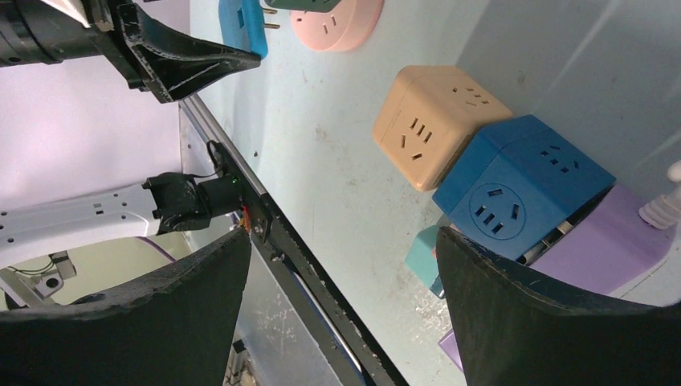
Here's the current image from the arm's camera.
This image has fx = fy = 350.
Is the tan cube at 438,121 left or right of the gripper, and by how much? (in mm) Answer: right by 53mm
Straight-line distance, gripper fingertips to the blue cube at 522,185? (in mm) Answer: 93mm
